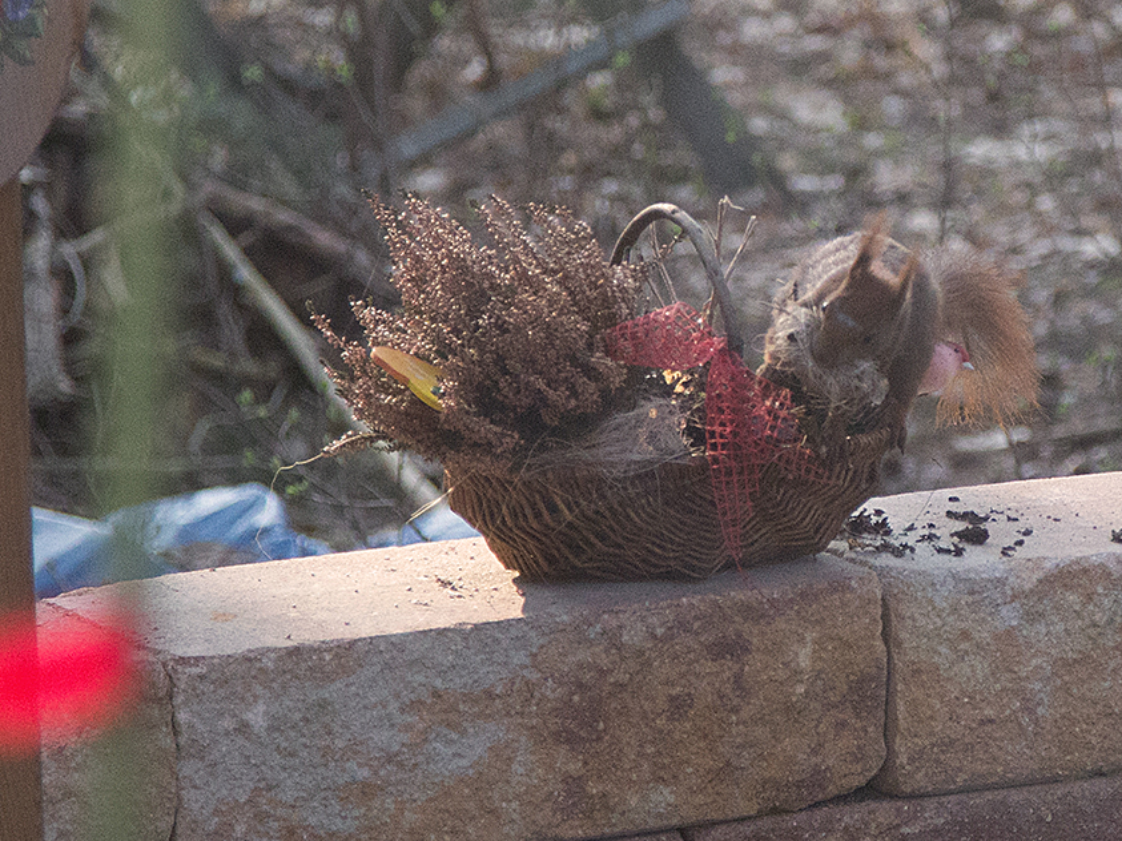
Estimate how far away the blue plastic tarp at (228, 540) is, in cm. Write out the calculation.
Edges: (33, 568), (468, 523)
Actual size: about 30.0 cm
Size in pixels = sqrt((468 - 33)^2 + (568 - 523)^2) = 437 px
Focal length: about 9550 px
Distance from the camera = focal length * actual size / size in pixels = 9550 * 30.0 / 437 = 655.6 cm
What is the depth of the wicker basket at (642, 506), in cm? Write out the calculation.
Edges: (448, 500), (881, 461)
Actual size: about 27.5 cm
Size in pixels = sqrt((881 - 448)^2 + (500 - 461)^2) = 435 px
Distance from the camera = focal length * actual size / size in pixels = 9550 * 27.5 / 435 = 603.7 cm
